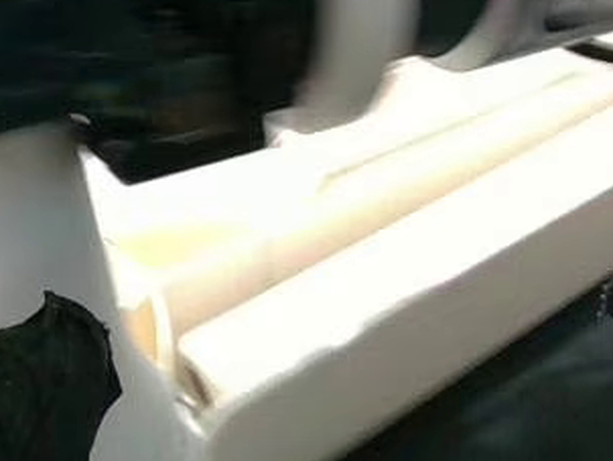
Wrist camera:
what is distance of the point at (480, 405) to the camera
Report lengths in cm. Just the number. 22.2
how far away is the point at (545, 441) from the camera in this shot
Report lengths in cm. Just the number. 21.3
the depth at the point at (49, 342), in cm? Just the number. 8.8
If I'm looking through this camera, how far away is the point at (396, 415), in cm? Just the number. 21.8
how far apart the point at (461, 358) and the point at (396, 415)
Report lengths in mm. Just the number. 25
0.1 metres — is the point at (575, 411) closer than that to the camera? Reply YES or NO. NO
